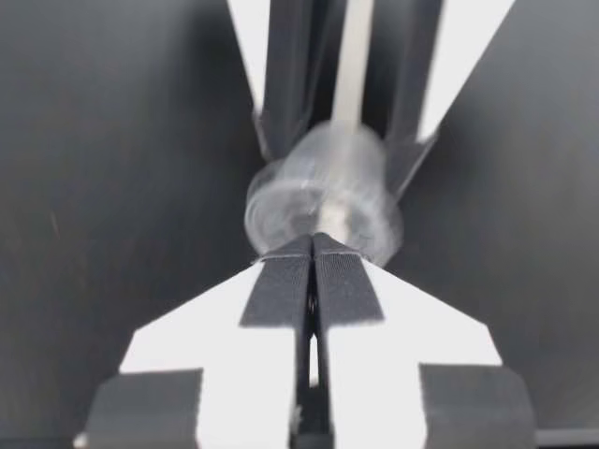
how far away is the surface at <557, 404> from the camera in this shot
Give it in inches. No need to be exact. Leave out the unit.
7
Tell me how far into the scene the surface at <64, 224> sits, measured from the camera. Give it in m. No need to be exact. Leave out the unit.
0.19
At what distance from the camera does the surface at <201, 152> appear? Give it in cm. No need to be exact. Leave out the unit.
20
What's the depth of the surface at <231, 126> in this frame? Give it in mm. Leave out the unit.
202
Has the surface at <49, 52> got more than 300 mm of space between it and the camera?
No.
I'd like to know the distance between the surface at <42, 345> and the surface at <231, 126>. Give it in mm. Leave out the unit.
91
